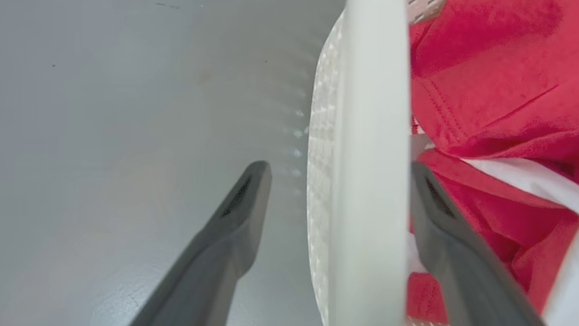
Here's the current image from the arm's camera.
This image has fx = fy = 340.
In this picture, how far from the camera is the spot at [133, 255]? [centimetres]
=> 21.4
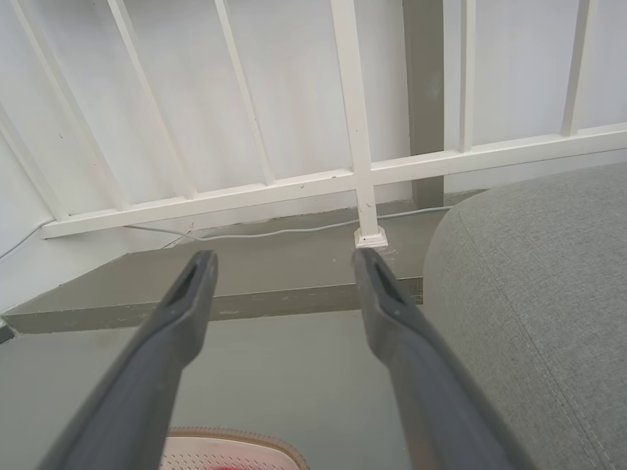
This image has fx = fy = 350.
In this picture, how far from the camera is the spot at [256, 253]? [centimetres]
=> 88.2
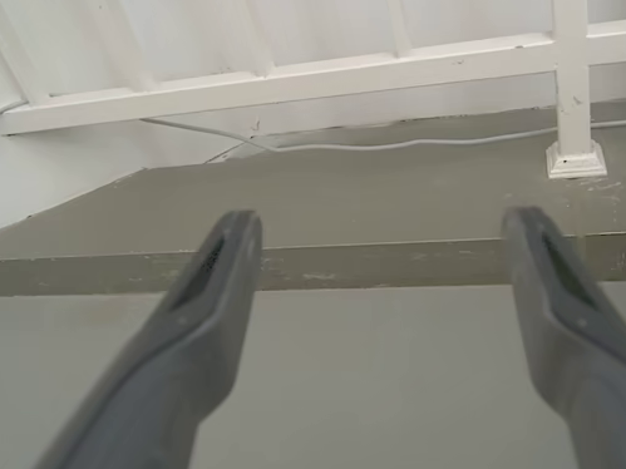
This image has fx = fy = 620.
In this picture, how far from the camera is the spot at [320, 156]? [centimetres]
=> 99.4
